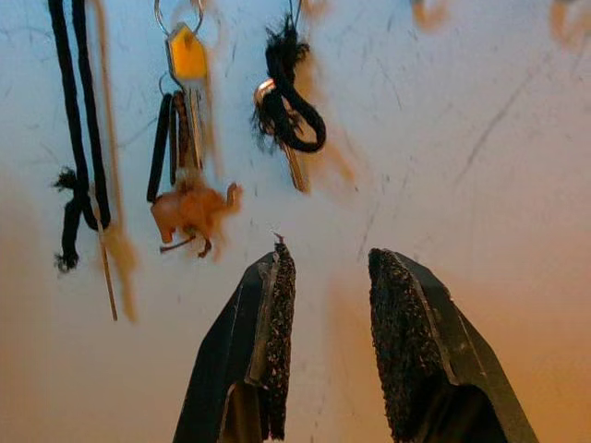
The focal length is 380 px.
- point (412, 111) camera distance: 5.7 in
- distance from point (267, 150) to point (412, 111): 2.3 in
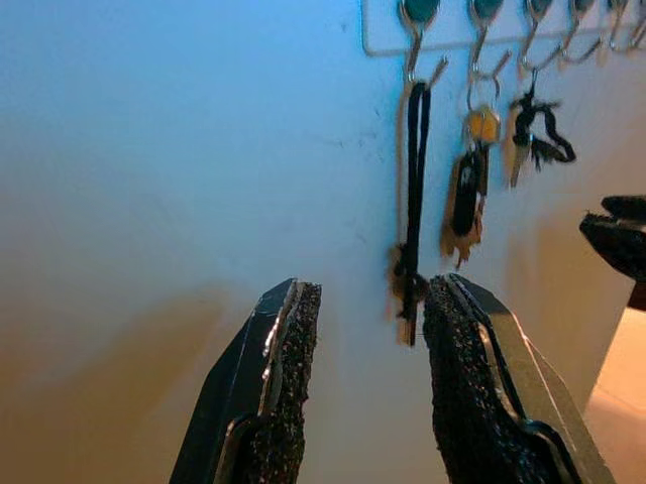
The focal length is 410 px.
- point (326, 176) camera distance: 6.4 in
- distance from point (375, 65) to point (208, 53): 2.6 in
